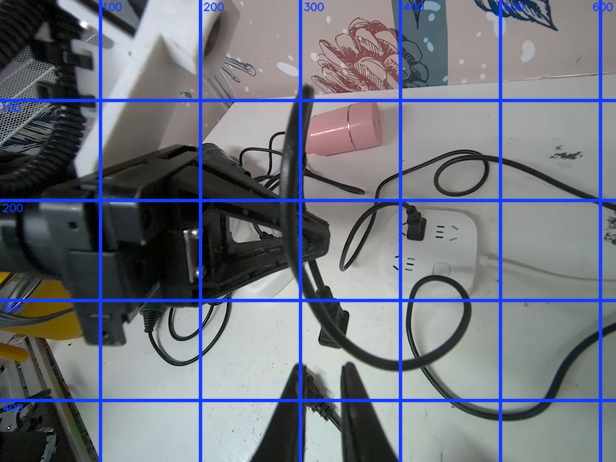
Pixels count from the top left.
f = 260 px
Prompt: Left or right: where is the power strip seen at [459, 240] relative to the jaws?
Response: Right

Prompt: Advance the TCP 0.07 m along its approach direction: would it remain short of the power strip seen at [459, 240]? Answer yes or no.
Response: Yes

